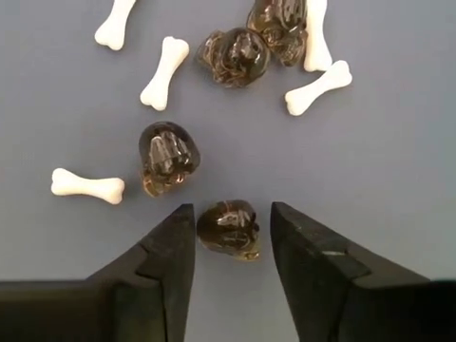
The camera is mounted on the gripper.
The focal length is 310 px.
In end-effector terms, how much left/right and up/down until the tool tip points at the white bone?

Left 0.050 m and up 0.013 m.

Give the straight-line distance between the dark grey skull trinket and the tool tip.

0.007 m.

